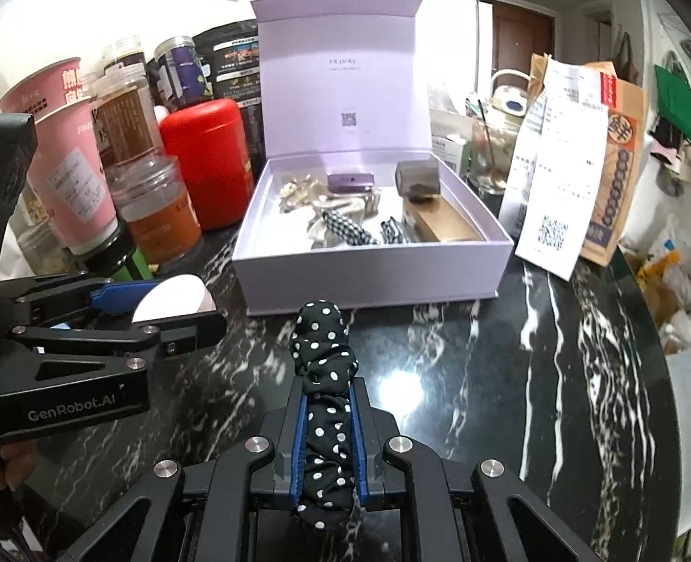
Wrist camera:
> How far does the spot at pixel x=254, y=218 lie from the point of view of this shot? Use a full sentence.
The depth of the spot at pixel x=254, y=218 is 27.4 centimetres.
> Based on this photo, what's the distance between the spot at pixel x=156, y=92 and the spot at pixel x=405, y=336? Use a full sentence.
From the spot at pixel x=156, y=92 to the spot at pixel x=405, y=336 it is 42.7 centimetres.
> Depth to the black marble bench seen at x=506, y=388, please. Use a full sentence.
From where the picture was taken, the black marble bench seen at x=506, y=388 is about 18.4 centimetres away.
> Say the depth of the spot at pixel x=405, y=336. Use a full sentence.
In this image, the depth of the spot at pixel x=405, y=336 is roughly 22.2 centimetres.
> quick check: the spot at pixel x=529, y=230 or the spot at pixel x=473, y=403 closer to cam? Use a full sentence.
Between the spot at pixel x=529, y=230 and the spot at pixel x=473, y=403, the lens is nearest to the spot at pixel x=473, y=403.
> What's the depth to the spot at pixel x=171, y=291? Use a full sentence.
From the viewpoint of this photo, the spot at pixel x=171, y=291 is 15.0 centimetres away.
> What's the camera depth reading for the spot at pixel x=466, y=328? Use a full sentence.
In this image, the depth of the spot at pixel x=466, y=328 is roughly 22.6 centimetres.
